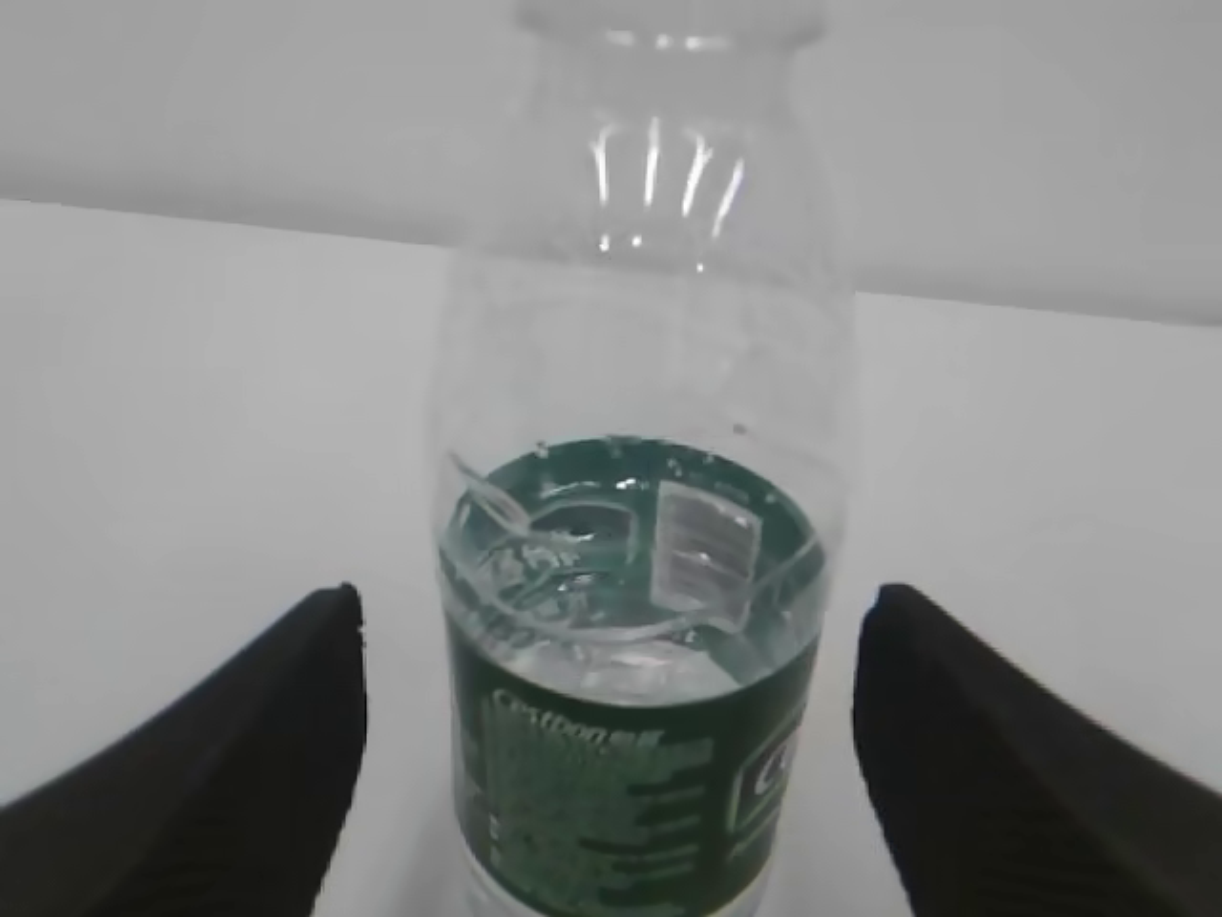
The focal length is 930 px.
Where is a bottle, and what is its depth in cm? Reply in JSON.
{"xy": [642, 383], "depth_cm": 33.4}
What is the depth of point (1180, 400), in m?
0.334
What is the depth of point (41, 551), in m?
0.254
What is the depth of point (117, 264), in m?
0.393
